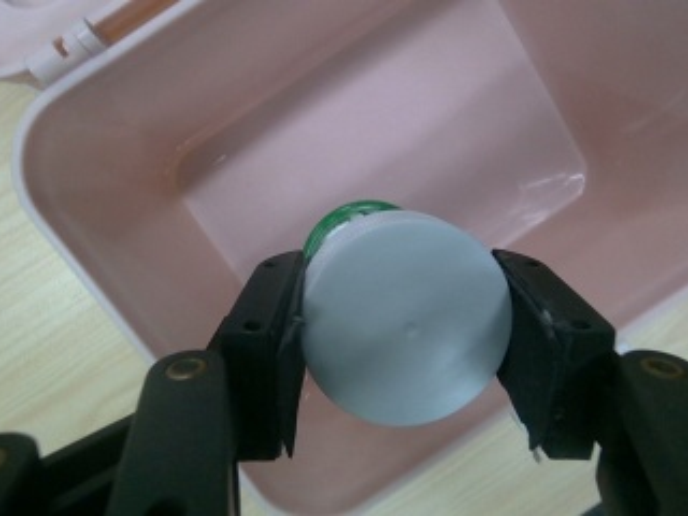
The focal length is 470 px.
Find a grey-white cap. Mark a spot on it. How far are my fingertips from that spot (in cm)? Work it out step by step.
Where the fingertips would meet: pixel (392, 289), depth ≈ 11.4 cm
Grey-white cap: pixel (403, 312), depth ≈ 8.9 cm
Forward = object depth - fingertip depth = 8.9 - 11.4 = -2.5 cm
Right of the fingertips ≈ 0.0 cm
Down from the fingertips ≈ 0.3 cm
Total distance = √(forward² + right² + down²) = √((-2.5)² + 0.0² + 0.3²) = 2.5 cm
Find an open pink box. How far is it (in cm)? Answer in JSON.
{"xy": [112, 138], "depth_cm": 17.6}
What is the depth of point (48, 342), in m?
0.259
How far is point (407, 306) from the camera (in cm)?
8.9
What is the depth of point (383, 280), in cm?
8.8
